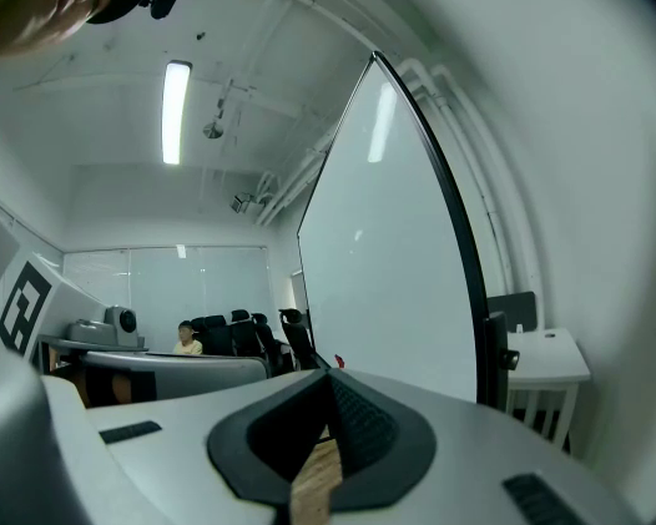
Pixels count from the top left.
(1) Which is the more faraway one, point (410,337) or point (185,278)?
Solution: Point (185,278)
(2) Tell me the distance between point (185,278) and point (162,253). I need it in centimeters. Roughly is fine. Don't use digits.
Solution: Fifty-eight centimetres
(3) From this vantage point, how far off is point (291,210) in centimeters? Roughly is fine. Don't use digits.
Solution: Three hundred twenty-six centimetres
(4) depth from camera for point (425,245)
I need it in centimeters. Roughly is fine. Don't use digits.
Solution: Twenty-nine centimetres
